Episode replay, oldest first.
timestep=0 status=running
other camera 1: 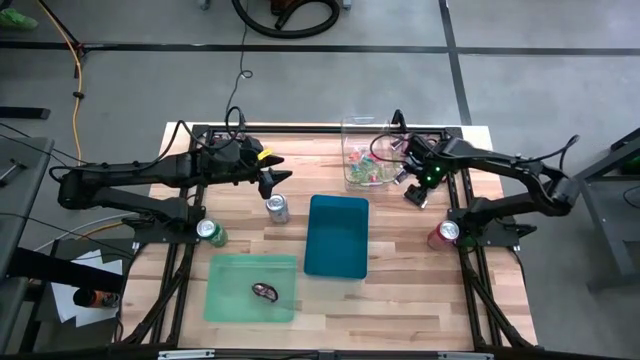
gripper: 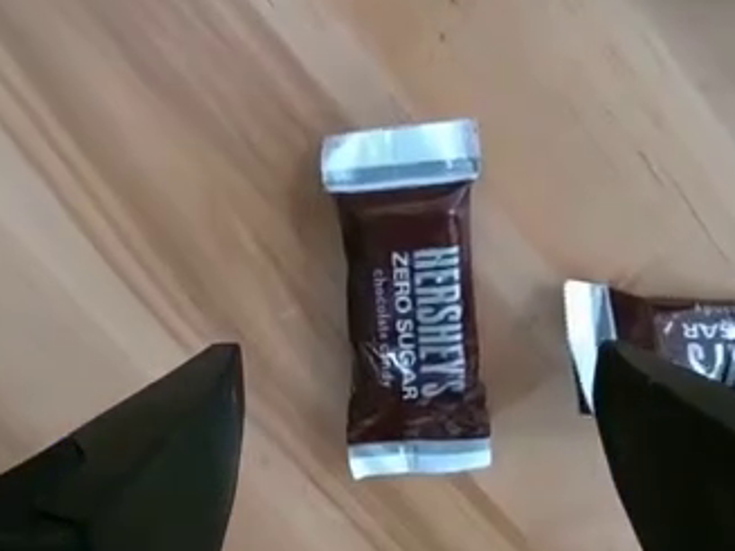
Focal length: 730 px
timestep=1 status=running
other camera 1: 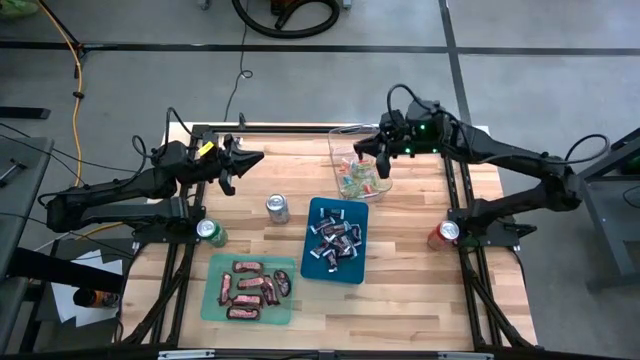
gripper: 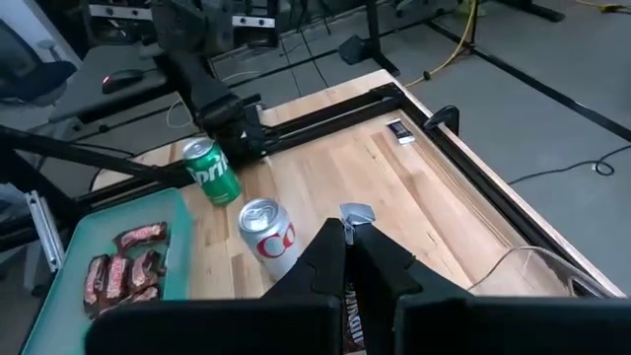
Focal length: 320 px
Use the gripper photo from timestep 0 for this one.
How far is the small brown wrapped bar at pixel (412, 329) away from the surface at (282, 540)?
about 6.9 cm

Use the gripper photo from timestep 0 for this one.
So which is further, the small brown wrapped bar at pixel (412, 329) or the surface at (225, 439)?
the small brown wrapped bar at pixel (412, 329)

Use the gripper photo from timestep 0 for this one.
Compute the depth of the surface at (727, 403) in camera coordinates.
about 8.3 cm

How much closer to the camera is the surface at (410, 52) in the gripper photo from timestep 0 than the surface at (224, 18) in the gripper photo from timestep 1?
18.5 cm

